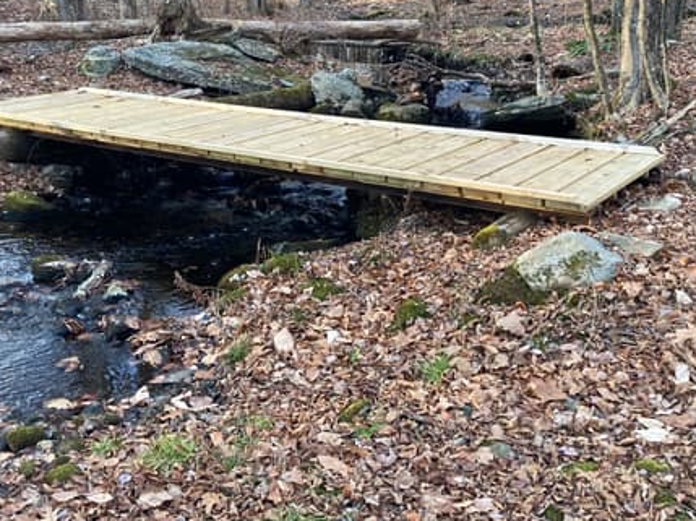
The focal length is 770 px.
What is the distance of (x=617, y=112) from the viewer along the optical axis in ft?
30.8

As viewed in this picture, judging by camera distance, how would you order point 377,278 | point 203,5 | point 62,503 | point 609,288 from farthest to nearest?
point 203,5
point 377,278
point 609,288
point 62,503

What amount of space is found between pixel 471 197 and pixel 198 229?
137 inches

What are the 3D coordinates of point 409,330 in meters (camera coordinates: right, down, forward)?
(0.41, 0.47, 5.37)

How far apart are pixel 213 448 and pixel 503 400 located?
163cm

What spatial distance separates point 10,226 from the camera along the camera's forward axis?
333 inches

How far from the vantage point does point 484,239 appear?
638 cm

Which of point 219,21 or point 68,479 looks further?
point 219,21

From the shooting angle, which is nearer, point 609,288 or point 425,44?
point 609,288

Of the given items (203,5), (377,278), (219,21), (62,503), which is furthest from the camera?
(203,5)

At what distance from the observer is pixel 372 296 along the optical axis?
6.03 meters

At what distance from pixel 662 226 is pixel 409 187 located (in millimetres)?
2075

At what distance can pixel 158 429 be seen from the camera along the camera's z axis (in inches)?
190

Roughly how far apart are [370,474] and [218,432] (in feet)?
3.65

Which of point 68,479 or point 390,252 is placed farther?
point 390,252

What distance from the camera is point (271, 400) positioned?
195 inches

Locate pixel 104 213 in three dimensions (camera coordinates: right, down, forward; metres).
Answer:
(-2.94, -0.57, 9.18)

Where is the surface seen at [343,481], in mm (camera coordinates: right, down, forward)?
(-30, 1066, 3876)

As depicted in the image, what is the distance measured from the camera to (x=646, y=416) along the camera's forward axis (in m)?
4.10

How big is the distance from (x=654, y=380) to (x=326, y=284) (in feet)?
8.90

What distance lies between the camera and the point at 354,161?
24.0 feet

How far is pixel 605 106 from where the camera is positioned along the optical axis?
941 cm

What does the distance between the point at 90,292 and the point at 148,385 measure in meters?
1.86
